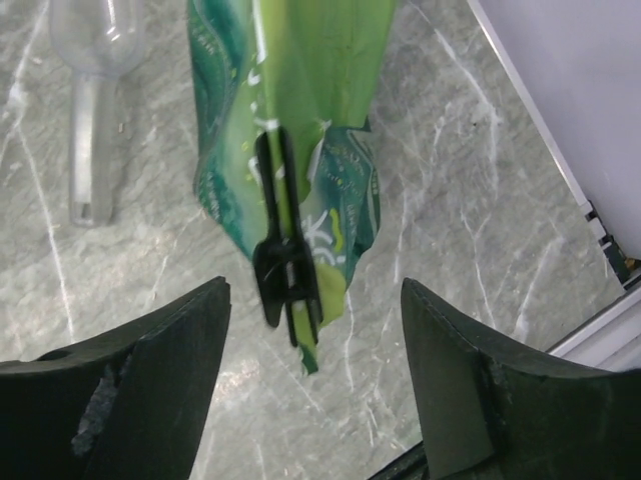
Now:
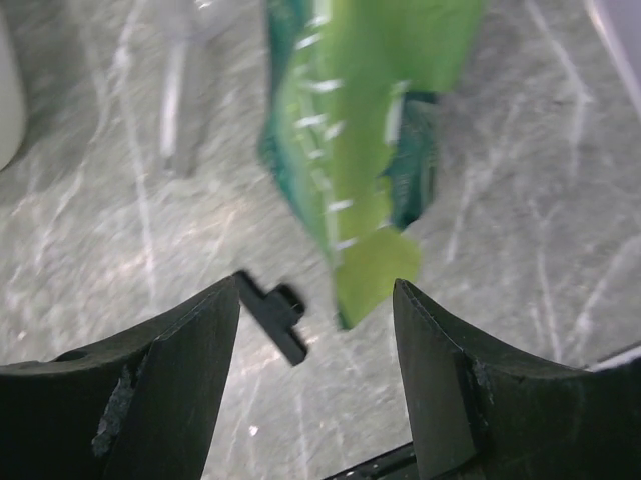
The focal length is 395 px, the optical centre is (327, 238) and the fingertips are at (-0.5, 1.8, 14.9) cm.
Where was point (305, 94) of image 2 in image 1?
[258, 132]
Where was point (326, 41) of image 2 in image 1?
[271, 78]
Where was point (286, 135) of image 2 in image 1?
[232, 175]
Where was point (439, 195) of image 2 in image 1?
[381, 220]
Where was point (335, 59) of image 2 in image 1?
[277, 97]
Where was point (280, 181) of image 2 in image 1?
[225, 222]
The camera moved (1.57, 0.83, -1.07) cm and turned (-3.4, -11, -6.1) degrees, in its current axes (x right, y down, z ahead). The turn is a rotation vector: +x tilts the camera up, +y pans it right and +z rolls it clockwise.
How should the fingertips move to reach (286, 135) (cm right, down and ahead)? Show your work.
Same point in image 1: (232, 175)
Lens distortion: small
Without the rotation = (232, 175) rotated by (3.4, 11, 6.1) degrees = (317, 147)
Disparity in x = 317 - 286 = 31 px
Pixels from centre = 317 - 327 = -10 px
Depth = (focal length * move right - pixels from centre * move ahead) / disparity = (395 * 1.57 - (-10) * (-1.07)) / 31 = (620.15 - 10.7) / 31 = 609.45 / 31 = 19.7 cm
Right of the camera = (x - centre x) * depth / focal length = (286 - 327) * 19.7 / 395 = -2.0 cm
Down from the camera = (y - centre y) * depth / focal length = (135 - 238) * 19.7 / 395 = -5.1 cm
From the fingertips = (right, down, depth) - fingertips = (-2.0, -5.1, 19.7) - (-0.5, 1.8, 14.9) = (-1.5, -6.9, 4.8) cm
If I closed now, would that point be between the fingertips? no
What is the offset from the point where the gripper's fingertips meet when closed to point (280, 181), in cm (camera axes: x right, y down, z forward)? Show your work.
Same point in image 1: (225, 222)
Lens distortion: small
Without the rotation = (225, 222) rotated by (3.4, 11, 6.1) degrees = (306, 193)
Disparity in x = 306 - 280 = 26 px
Pixels from centre = 306 - 327 = -21 px
Depth = (focal length * move right - pixels from centre * move ahead) / disparity = (395 * 1.57 - (-21) * (-1.07)) / 26 = (620.15 - 22.47) / 26 = 597.68 / 26 = 23.0 cm
Right of the camera = (x - centre x) * depth / focal length = (280 - 327) * 23.0 / 395 = -2.7 cm
Down from the camera = (y - centre y) * depth / focal length = (181 - 238) * 23.0 / 395 = -3.3 cm
From the fingertips = (right, down, depth) - fingertips = (-2.7, -3.3, 23.0) - (-0.5, 1.8, 14.9) = (-2.2, -5.1, 8.1) cm
If I closed now, would that point be between the fingertips? no
